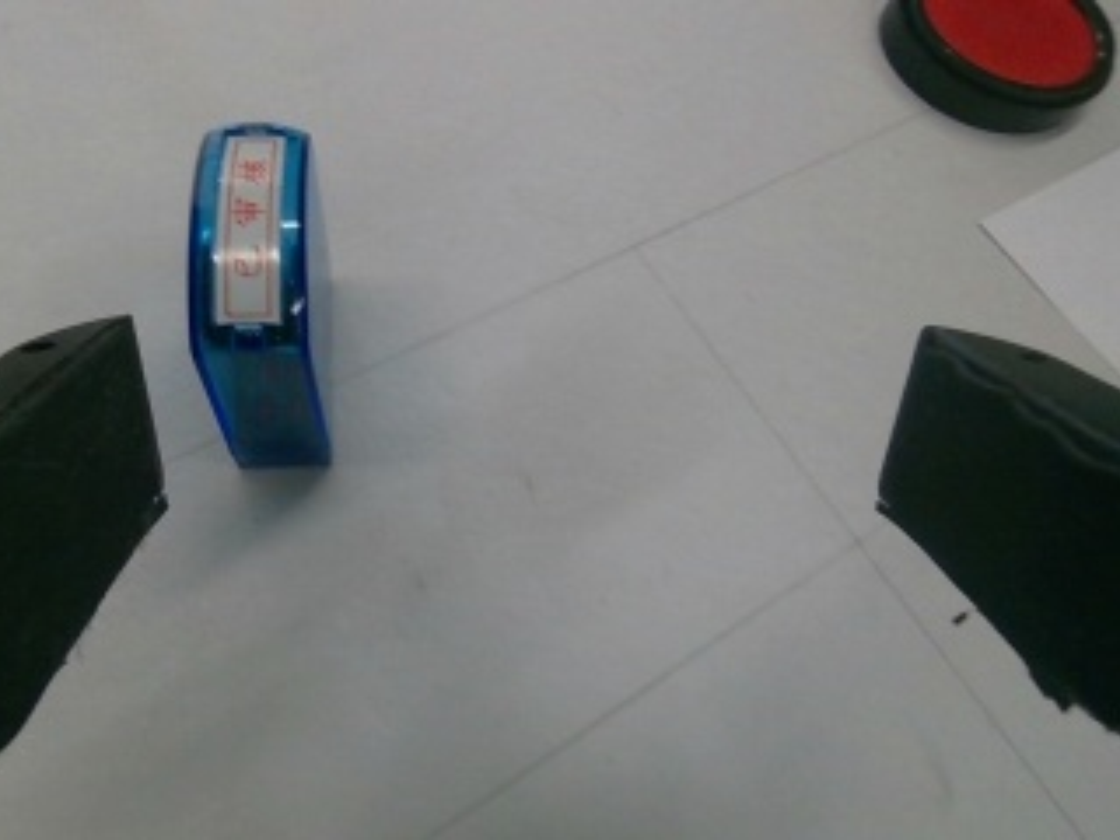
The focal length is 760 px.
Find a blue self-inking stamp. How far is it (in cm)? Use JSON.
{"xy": [260, 281], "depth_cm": 12.0}
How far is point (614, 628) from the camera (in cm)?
15.8
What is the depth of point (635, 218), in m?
0.203
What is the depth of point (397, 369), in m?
0.177
